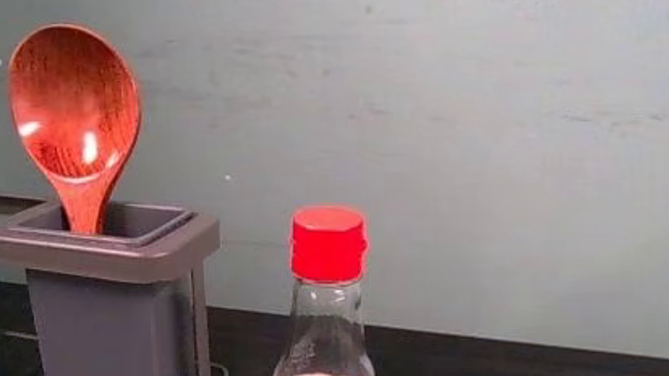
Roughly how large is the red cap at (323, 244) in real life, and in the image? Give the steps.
Physical size ≈ 2.8 cm
Endpoints: (292, 244), (365, 244)
Size in pixels = 365 - 292 = 73 px
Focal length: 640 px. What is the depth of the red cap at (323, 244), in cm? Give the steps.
Distance from the camera = focal length * physical size / size in pixels = 640 * 2.8 / 73 = 24.5 cm
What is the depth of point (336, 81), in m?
0.765
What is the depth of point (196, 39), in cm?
78.4
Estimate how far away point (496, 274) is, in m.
0.814
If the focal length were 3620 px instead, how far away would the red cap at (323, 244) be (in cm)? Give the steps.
Distance from the camera = focal length * physical size / size in pixels = 3620 * 2.8 / 73 = 138.8 cm
